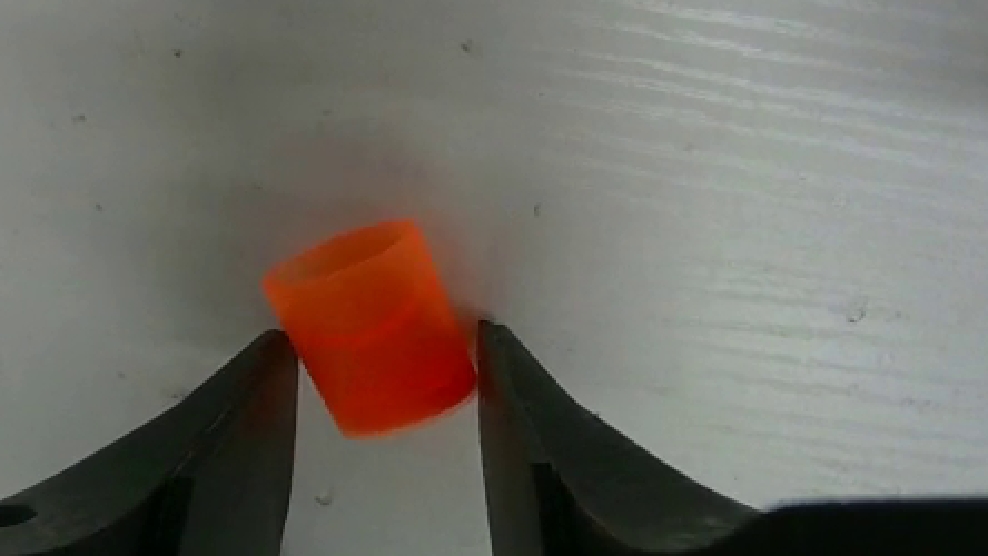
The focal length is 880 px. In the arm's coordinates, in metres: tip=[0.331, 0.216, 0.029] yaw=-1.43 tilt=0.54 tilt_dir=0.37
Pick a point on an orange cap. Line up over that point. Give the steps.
Orange cap: pixel (361, 305)
Where the gripper would land: (387, 346)
Offset right in the picture ~ -0.002 m
Offset up in the picture ~ 0.013 m
Picture right, in the arm's axes = (cos(yaw), sin(yaw)) = (cos(-1.43), sin(-1.43)) = (0.140, -0.990)
Picture up, in the arm's axes = (-sin(yaw), cos(yaw)) = (0.990, 0.140)
Move = offset right * picture right + offset up * picture up = -0.002 * (0.140, -0.990) + 0.013 * (0.990, 0.140) = (0.013, 0.004) m
New position = tip + move = (0.331, 0.216) + (0.013, 0.004) = (0.344, 0.220) m
Distance to move = sqrt(0.013**2 + 0.004**2) = 0.014 m
Lined up before moving (within 0.02 m)? 0.014 < 0.02, so yes
